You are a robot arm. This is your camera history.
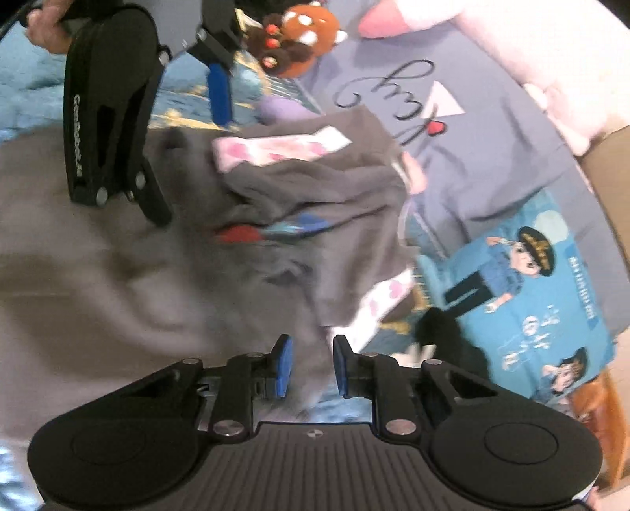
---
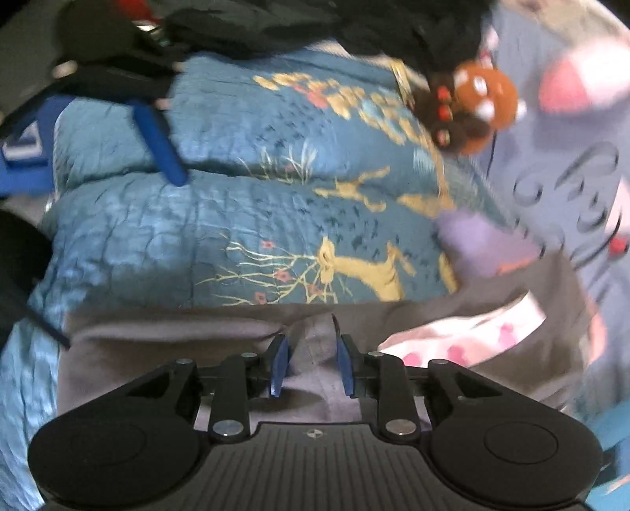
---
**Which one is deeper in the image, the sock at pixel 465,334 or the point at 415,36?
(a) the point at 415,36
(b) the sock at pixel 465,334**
(a)

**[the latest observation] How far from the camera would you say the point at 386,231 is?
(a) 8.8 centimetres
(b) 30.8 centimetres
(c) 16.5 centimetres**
(b)

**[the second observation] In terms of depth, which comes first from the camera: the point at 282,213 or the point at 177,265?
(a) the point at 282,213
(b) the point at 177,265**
(b)

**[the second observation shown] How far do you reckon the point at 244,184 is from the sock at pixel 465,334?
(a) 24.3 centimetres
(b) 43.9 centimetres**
(a)

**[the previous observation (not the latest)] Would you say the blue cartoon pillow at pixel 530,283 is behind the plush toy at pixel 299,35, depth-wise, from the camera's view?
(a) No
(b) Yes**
(a)

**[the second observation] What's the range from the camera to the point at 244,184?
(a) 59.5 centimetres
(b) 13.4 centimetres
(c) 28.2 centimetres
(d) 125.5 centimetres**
(c)

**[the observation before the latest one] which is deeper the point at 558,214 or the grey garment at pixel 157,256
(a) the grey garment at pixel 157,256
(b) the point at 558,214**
(b)

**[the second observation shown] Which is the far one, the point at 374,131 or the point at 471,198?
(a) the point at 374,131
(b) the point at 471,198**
(b)

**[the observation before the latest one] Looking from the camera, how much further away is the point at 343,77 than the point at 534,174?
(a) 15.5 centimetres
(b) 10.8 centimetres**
(a)

